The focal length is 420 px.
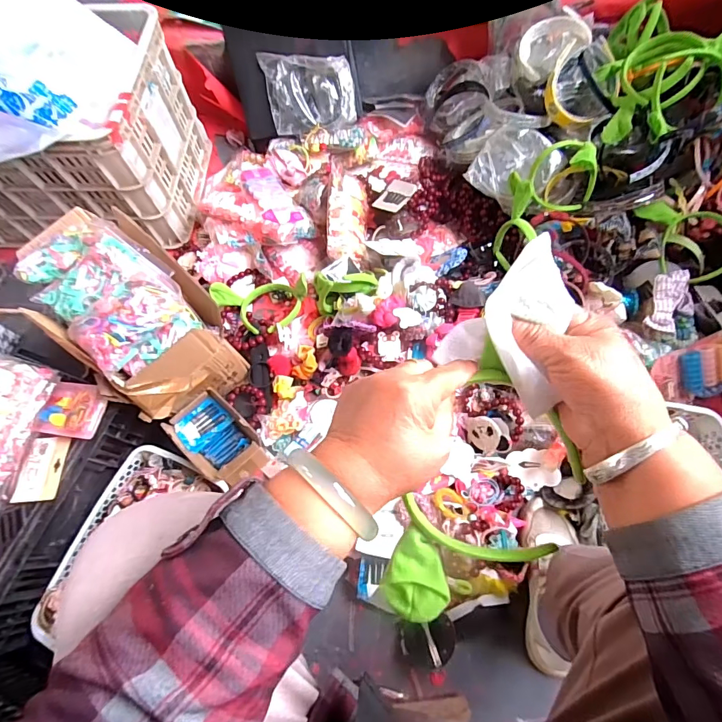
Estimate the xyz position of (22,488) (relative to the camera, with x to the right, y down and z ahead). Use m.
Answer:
(-0.473, 0.177, 0.591)

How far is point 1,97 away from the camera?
0.58 m

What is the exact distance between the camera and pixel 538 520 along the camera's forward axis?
0.69m

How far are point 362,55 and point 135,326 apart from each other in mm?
886

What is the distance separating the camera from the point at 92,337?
1.798 feet

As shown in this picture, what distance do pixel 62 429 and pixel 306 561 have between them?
0.55 metres

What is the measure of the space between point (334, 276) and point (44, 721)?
0.74m

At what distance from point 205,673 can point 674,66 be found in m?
1.04

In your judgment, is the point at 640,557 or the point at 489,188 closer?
the point at 640,557

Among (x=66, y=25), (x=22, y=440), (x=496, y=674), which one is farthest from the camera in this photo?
(x=66, y=25)

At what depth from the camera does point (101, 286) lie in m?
0.60

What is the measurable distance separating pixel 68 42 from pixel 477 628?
117.7cm

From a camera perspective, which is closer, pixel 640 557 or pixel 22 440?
pixel 640 557

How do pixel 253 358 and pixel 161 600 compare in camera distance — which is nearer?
pixel 161 600

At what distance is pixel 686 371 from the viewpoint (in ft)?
2.43

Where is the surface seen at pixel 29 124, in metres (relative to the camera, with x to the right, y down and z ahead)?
(-0.489, -0.349, 0.625)

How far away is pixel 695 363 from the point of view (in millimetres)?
732

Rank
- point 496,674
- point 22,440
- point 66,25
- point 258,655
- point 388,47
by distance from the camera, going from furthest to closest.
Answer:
1. point 388,47
2. point 66,25
3. point 496,674
4. point 22,440
5. point 258,655

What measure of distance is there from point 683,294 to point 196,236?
3.254ft

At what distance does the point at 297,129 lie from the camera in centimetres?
98.6

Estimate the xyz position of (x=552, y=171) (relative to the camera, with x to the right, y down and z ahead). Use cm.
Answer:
(37.4, -37.1, 82.8)

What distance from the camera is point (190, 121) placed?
3.167 feet

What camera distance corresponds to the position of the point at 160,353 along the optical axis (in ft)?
1.97
